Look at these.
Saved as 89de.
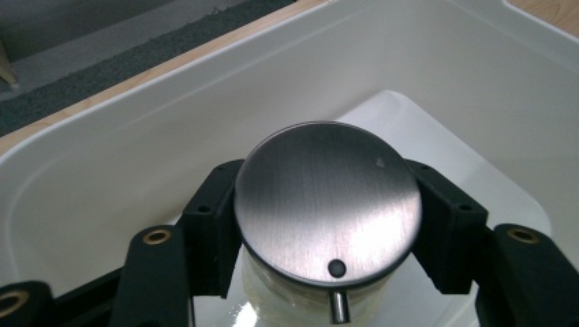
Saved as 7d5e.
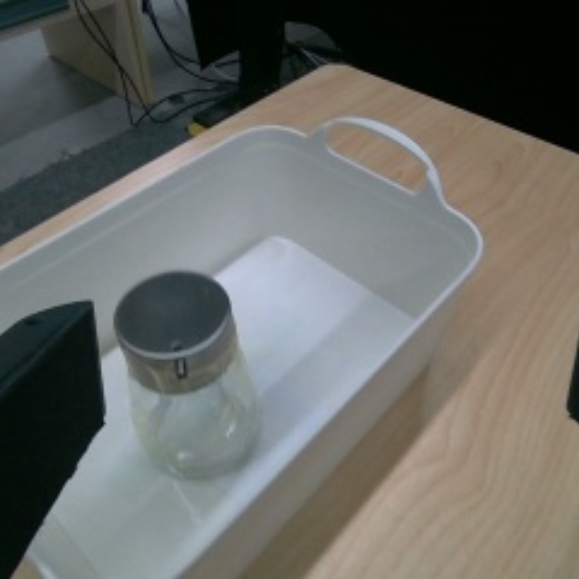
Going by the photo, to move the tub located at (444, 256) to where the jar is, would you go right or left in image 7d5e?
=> left
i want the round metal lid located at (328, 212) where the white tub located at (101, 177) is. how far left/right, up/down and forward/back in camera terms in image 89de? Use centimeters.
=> left: 10.1 cm, up: 0.6 cm, forward: 6.8 cm
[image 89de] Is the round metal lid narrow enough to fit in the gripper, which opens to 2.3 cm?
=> no
